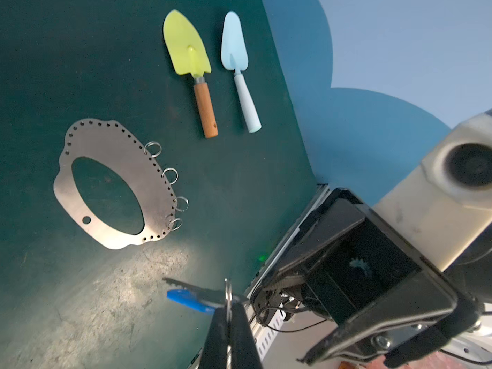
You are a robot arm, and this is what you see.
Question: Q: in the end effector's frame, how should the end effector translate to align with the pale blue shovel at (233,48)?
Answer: To line the gripper up with the pale blue shovel at (233,48), it should move 1.7 centimetres to the right and 9.8 centimetres up.

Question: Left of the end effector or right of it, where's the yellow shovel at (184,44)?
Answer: In this image, the yellow shovel at (184,44) sits on the gripper's left.

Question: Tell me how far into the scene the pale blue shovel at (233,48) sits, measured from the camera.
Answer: The distance between the lens and the pale blue shovel at (233,48) is 43.5 centimetres.

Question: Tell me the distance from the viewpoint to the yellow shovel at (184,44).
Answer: The camera sees the yellow shovel at (184,44) at a depth of 37.1 centimetres.

